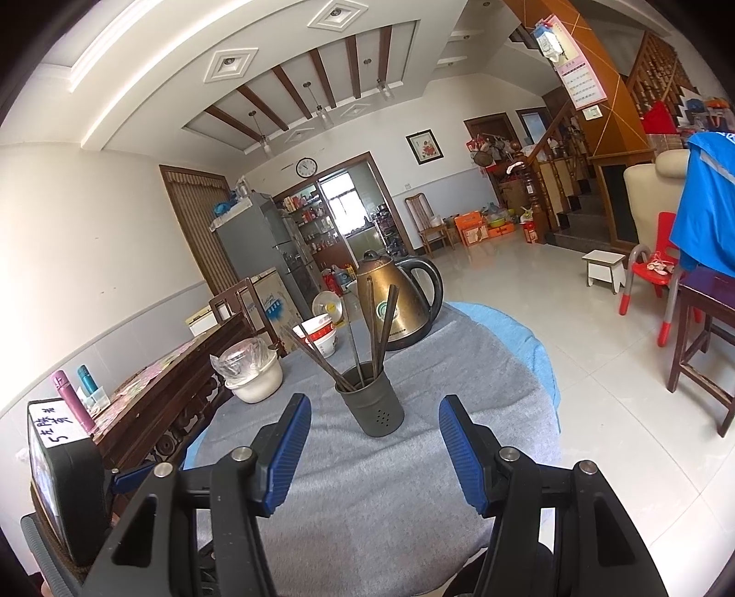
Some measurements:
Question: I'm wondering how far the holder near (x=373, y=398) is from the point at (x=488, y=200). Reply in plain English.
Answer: Straight-line distance, the point at (x=488, y=200) to the holder near (x=373, y=398): 499 cm.

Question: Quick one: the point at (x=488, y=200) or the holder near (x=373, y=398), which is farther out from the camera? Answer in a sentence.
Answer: Between the holder near (x=373, y=398) and the point at (x=488, y=200), the greater distance from the camera belongs to the point at (x=488, y=200).

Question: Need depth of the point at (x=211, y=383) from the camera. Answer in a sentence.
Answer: From the viewpoint of this photo, the point at (x=211, y=383) is 83 cm away.

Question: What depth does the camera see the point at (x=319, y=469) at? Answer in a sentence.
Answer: The distance from the camera to the point at (x=319, y=469) comes out to 41 cm.

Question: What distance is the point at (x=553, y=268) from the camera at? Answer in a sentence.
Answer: From the lens, the point at (x=553, y=268) is about 205 cm away.

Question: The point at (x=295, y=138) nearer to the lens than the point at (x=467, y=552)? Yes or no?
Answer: no

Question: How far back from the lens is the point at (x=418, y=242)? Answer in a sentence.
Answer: The distance from the camera to the point at (x=418, y=242) comes out to 464 cm.

